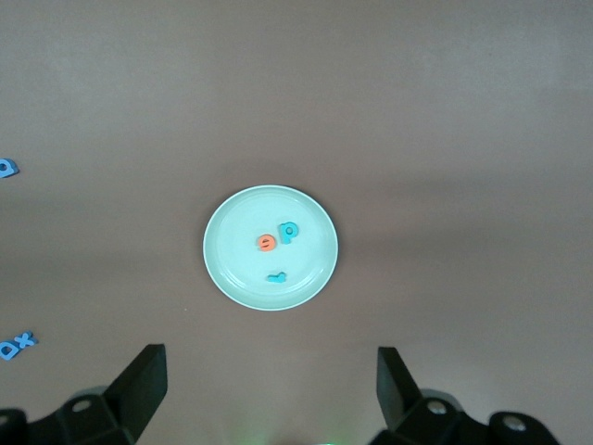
What depth does the camera see the spot at column 450, row 19 at?
Answer: ~0.473 metres
please estimate depth for the spot at column 493, row 276
Answer: ~0.584 metres
Please identify which of the spot at column 246, row 309 and the spot at column 386, row 42 is nearest the camera.
Answer: The spot at column 386, row 42
From this vantage point, how far off is the spot at column 173, row 311?
Answer: ~0.581 metres
Give an estimate of the distance between the spot at column 173, row 311 and the spot at column 450, row 19.
Answer: ~0.590 metres
What is the Euclidean distance between the spot at column 386, row 42 and the spot at column 246, row 309?
Answer: ~0.446 metres
More than 0.2 metres between the camera and the spot at column 40, row 56? Return a boolean.
Answer: True
Would the spot at column 543, row 44 be more than 0.3 metres from the camera in this shot? Return a boolean.
Answer: True
